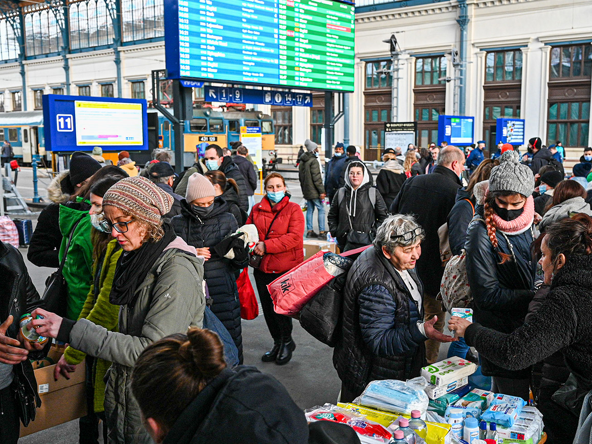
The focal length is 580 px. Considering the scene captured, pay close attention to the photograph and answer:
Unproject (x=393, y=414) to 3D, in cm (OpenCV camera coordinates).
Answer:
(44, 86, 259)

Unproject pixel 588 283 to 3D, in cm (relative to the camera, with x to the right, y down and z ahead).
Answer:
(118, 25, 228)

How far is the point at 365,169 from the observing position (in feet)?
20.3

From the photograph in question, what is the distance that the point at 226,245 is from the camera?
14.2 ft

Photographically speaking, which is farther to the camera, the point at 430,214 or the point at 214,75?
the point at 214,75

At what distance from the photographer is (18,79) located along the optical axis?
43500mm

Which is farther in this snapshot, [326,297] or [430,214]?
[430,214]

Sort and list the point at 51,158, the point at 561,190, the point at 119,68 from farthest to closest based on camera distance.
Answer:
1. the point at 119,68
2. the point at 51,158
3. the point at 561,190

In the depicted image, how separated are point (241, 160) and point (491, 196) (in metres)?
6.94

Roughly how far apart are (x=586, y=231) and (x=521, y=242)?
1071 mm

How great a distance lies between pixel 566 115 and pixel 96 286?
24119mm

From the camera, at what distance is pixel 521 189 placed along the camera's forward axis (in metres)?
3.36

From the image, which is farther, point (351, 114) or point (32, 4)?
point (32, 4)

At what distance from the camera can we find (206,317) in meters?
2.84

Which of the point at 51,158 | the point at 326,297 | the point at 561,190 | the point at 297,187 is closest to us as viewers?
the point at 326,297

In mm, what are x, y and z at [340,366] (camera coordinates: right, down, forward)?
(246, 797, 3197)

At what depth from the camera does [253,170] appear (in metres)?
10.1

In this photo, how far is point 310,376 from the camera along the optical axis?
5159 millimetres

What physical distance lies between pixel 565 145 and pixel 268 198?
71.4ft

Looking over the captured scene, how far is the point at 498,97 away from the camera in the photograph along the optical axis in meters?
25.0

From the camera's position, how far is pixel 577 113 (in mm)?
23041

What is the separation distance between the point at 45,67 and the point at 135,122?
30972mm

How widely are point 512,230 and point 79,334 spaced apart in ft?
7.83
